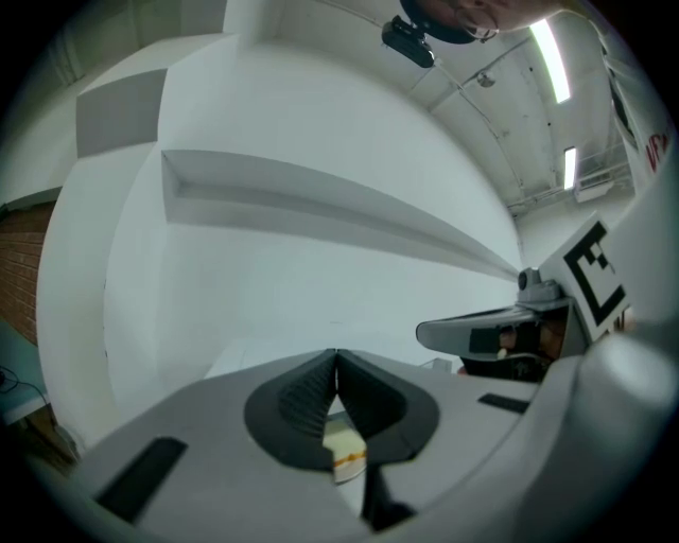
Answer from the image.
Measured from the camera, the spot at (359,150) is 49.8 centimetres away.
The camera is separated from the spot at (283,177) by 42.9 centimetres.
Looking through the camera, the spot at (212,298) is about 37.9 centimetres away.
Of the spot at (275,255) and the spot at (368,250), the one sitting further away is the spot at (368,250).
